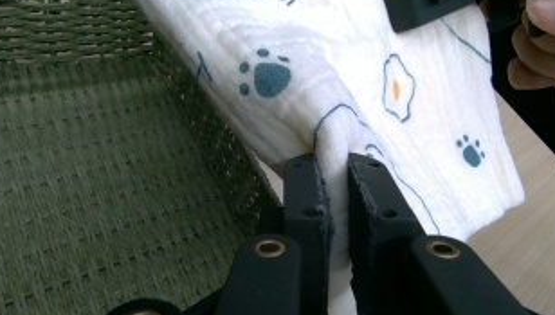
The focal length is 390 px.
Prompt: Need the closer of point (137, 80) and point (501, 11) to the camera.
Response: point (501, 11)

Prompt: How far is point (345, 119) from me, looking through this camera?
Response: ~11.4 cm

Prompt: Going by depth from the camera, is point (287, 99) the nearer one relative to point (384, 42)?
Response: yes

